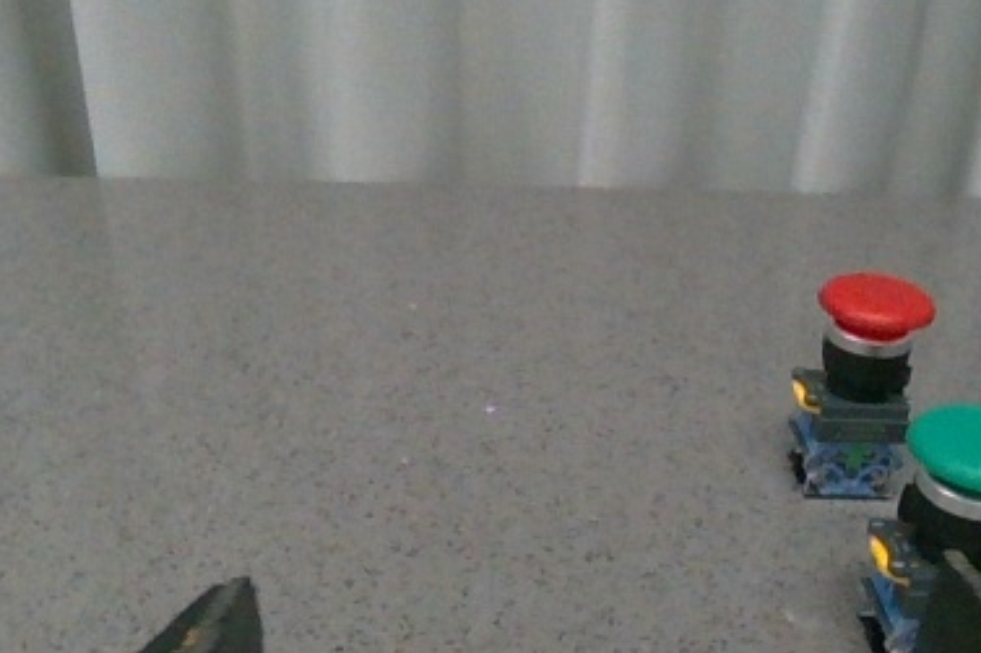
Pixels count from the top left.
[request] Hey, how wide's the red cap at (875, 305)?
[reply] 1.4 inches
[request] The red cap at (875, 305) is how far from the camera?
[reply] 13.8 inches
